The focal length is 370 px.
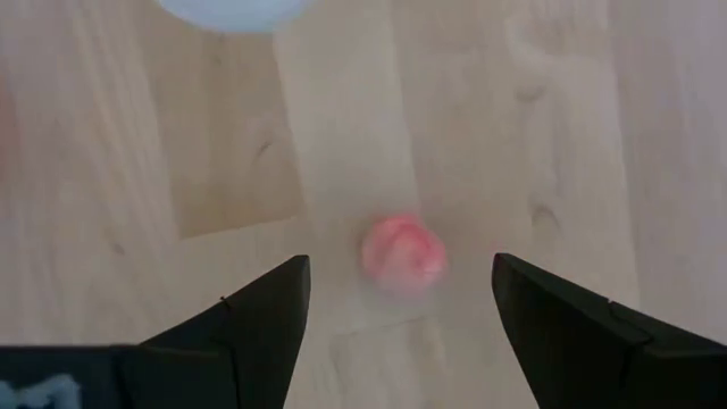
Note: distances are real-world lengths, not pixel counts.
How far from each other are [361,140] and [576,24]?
0.106m

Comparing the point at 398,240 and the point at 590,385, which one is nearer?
the point at 590,385

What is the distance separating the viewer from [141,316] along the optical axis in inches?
5.46

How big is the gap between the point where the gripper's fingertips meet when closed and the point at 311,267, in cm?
4.9

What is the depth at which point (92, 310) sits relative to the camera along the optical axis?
0.136 meters

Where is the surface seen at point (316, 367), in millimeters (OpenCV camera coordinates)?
(-20, 66, 149)

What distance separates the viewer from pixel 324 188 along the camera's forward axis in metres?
0.145

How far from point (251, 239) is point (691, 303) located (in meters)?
0.202

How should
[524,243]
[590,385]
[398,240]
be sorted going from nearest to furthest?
1. [590,385]
2. [398,240]
3. [524,243]

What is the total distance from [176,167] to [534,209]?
5.76 inches

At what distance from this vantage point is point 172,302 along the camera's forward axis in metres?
0.140

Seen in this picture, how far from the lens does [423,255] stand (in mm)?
135

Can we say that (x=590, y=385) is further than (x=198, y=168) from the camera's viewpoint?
No

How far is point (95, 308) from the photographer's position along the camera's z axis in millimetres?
137

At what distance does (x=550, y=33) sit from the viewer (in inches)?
6.07

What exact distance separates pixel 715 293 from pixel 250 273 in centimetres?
21.3

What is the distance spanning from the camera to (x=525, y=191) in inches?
6.16

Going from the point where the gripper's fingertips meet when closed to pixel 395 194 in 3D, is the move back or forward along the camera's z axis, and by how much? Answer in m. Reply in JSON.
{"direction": "forward", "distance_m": 0.040}

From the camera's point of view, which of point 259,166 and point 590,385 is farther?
point 259,166

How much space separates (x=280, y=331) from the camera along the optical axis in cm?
7.9

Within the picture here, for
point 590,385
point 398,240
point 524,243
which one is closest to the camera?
point 590,385

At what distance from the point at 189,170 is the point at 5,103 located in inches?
2.60

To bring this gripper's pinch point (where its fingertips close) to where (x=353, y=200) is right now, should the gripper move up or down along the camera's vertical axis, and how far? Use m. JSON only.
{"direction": "up", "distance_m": 0.021}

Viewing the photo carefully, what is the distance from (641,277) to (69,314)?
23.9 centimetres

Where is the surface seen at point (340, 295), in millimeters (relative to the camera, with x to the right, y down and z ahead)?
(-10, 36, 148)

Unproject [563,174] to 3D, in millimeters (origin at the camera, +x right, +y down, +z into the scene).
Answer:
(86, -14, 158)

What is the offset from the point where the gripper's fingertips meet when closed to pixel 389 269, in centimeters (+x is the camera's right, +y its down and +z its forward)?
(-0.2, 0.5, 2.6)
